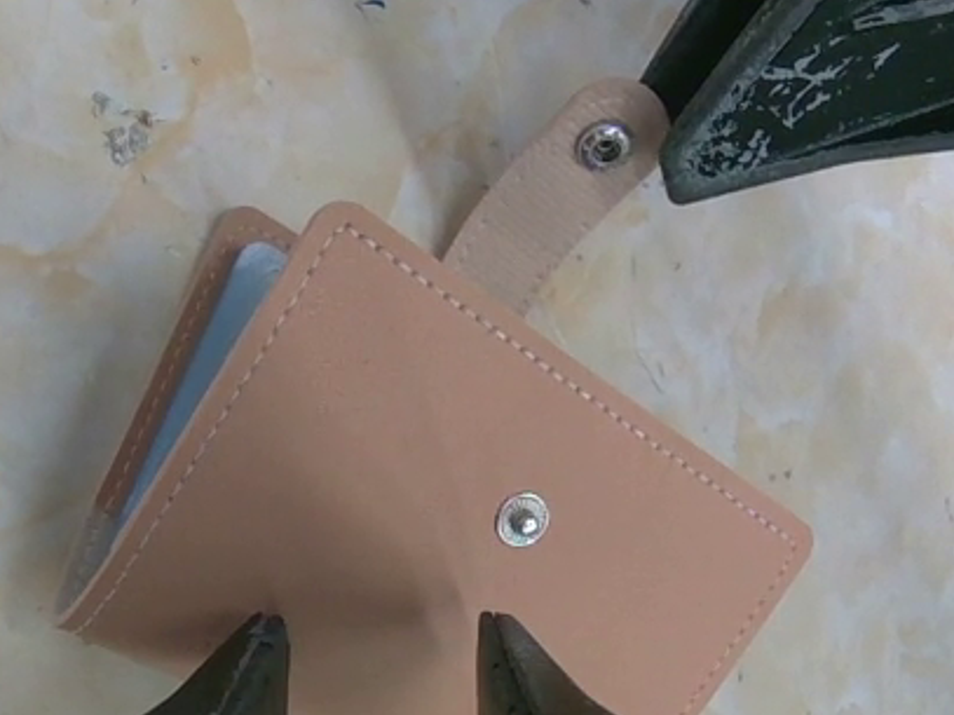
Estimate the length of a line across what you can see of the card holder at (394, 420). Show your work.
True size: about 11.1 cm
Edge pixels: (148, 390), (742, 646)
Size in the image = sqrt((742 - 148)^2 + (646 - 390)^2) = 647 px
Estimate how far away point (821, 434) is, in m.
0.252
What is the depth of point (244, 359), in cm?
14.2
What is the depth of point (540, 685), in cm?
11.2
